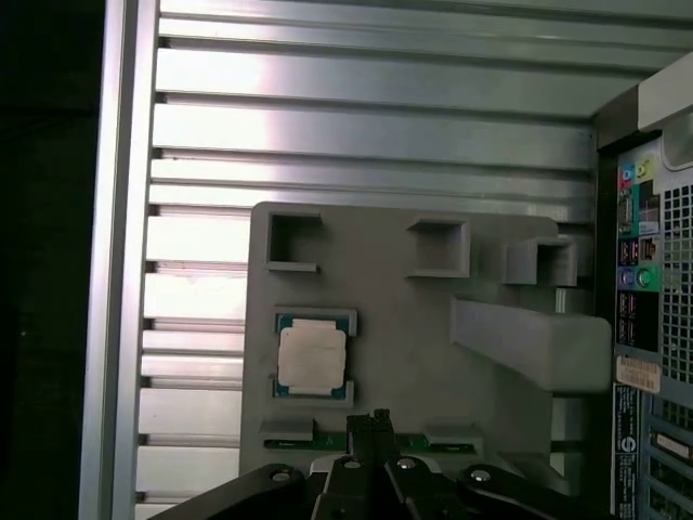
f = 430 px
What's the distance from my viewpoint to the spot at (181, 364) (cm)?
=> 29.8 centimetres.
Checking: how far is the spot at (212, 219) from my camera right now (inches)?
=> 11.9 inches.
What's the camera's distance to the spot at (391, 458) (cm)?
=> 12.2 centimetres.
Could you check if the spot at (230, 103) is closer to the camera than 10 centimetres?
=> No.
